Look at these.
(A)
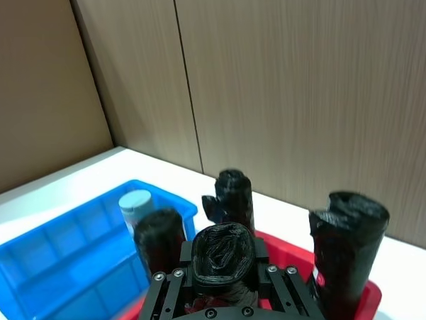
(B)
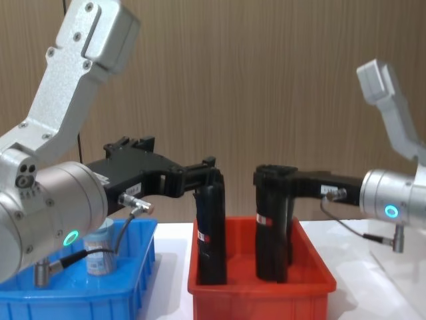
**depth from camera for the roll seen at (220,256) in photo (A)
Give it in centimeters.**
It's roughly 14.4 cm from the lens.

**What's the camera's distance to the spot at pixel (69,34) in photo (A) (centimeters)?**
It's roughly 75.7 cm from the lens.

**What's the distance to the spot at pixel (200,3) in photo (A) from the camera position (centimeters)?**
Close to 47.3 cm.

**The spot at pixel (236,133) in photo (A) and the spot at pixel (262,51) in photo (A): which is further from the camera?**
The spot at pixel (236,133) in photo (A) lies farther out.

